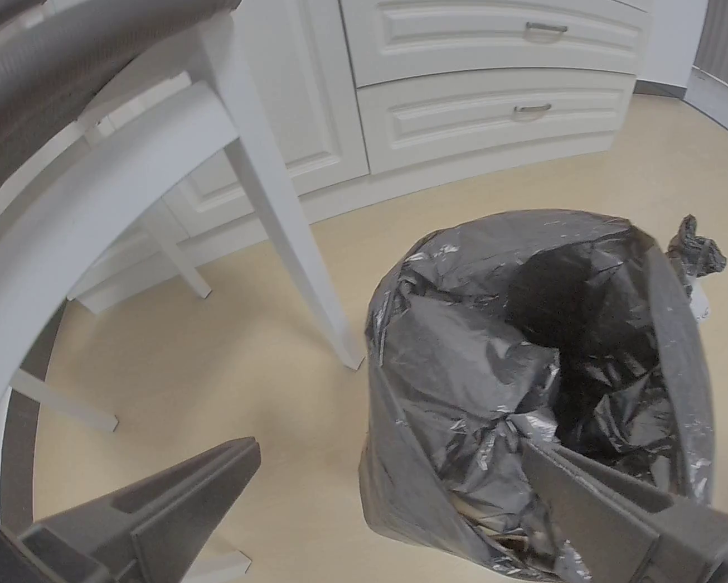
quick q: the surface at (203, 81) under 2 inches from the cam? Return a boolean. false
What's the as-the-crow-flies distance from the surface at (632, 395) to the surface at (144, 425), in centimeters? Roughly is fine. 66 centimeters
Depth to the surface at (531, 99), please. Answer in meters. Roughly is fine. 0.51 meters
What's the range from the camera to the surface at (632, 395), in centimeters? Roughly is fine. 13 centimeters
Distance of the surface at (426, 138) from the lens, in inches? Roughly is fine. 22 inches
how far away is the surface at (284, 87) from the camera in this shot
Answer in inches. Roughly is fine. 16 inches
